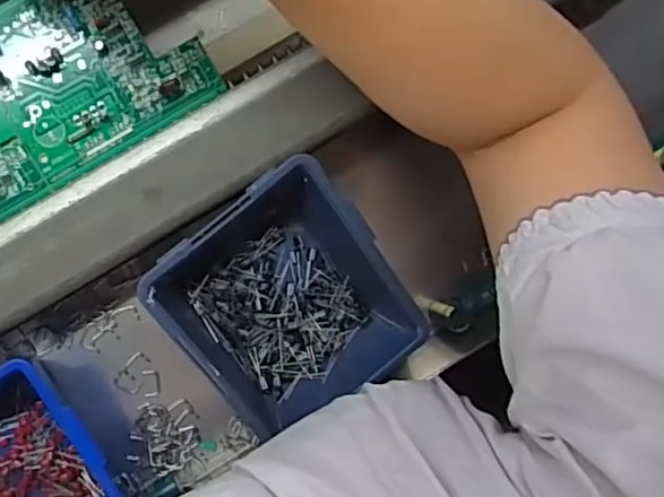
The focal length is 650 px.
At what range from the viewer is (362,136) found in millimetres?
430

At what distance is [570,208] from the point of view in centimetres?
30.4

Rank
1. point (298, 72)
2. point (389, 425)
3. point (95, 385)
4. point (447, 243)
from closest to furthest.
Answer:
point (389, 425) → point (298, 72) → point (95, 385) → point (447, 243)

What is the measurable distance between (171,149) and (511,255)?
178 millimetres

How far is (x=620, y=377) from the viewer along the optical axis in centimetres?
25.6

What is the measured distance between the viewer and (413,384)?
13.96 inches

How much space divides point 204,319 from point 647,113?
34.3 cm

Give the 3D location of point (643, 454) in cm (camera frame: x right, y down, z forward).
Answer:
(10.5, 7.1, 23.9)

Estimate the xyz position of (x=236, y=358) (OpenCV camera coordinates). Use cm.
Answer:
(-5.9, 6.9, 39.6)

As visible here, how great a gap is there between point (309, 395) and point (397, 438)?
0.337 feet

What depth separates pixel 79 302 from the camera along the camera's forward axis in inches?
15.04

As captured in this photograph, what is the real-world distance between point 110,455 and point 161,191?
18.1 cm

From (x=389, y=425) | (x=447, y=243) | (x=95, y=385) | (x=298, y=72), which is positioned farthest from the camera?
(x=447, y=243)

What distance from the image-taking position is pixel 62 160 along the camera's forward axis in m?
0.330

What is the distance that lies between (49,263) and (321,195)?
0.151 metres

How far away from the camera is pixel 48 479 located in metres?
0.376

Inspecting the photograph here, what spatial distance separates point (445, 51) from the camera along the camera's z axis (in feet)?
1.022

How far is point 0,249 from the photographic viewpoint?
0.315 metres

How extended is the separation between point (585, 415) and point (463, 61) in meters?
0.163

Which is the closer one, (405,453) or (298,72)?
(405,453)

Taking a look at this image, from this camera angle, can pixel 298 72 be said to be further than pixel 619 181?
Yes

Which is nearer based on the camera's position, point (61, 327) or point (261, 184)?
point (261, 184)

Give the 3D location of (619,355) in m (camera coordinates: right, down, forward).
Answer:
(0.105, 0.040, 0.258)
